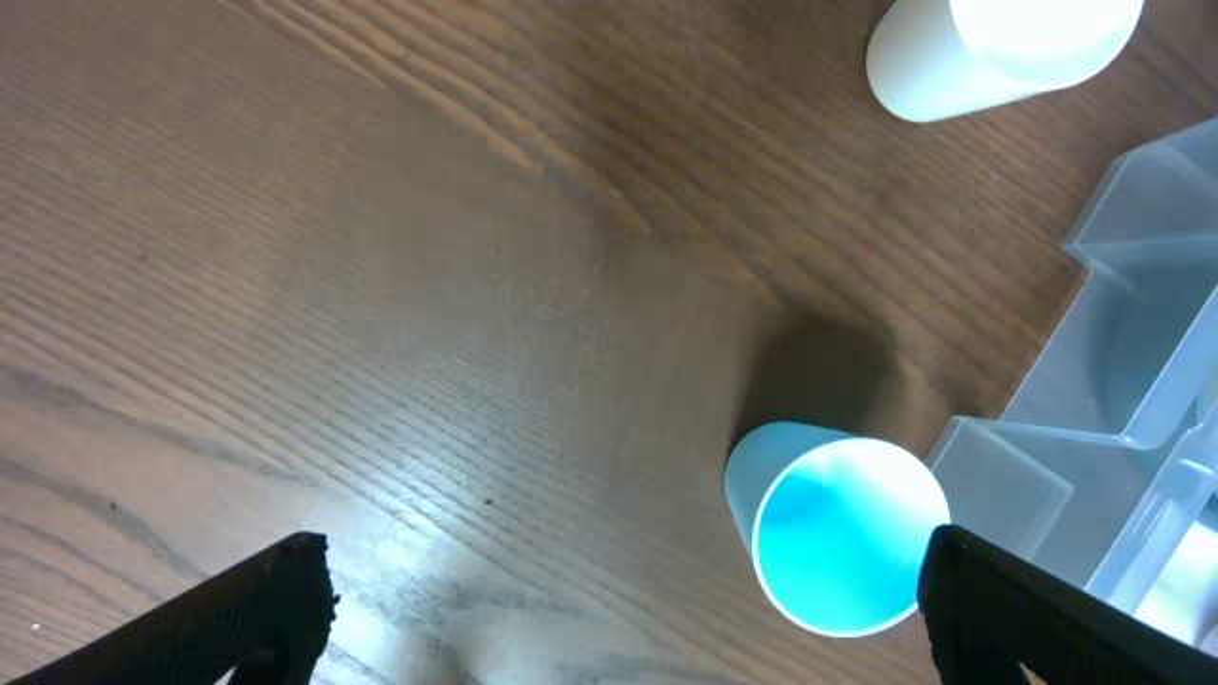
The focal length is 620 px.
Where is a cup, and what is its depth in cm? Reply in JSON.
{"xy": [965, 56], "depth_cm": 22.3}
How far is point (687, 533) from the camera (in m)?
0.311
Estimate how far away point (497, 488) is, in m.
0.302
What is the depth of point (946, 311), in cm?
31.4
